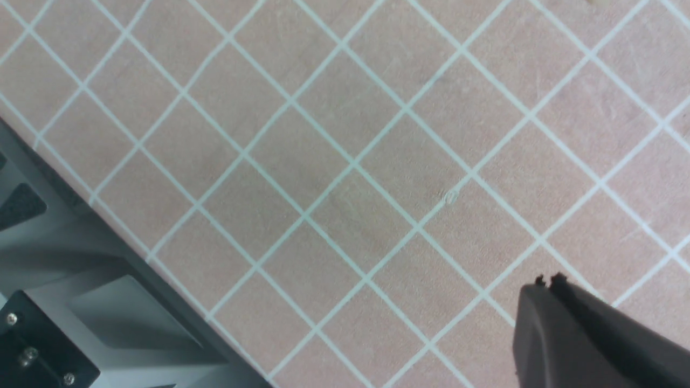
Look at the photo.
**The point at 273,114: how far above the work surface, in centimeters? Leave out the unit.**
0.0

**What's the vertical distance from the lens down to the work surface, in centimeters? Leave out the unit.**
26.0

